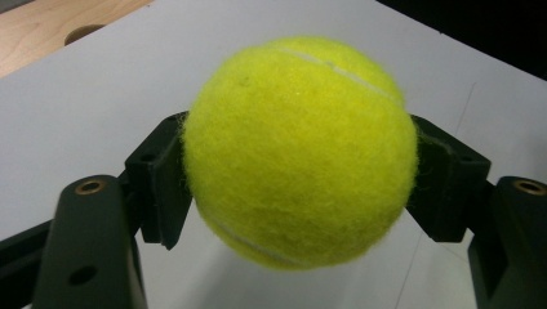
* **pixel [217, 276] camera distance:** 15.3 cm
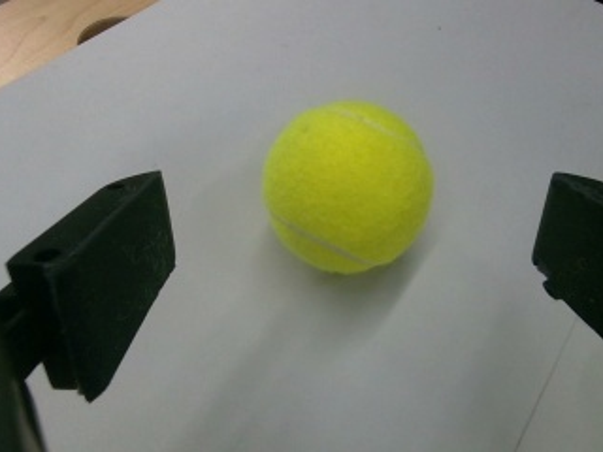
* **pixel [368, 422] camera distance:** 15.2 cm
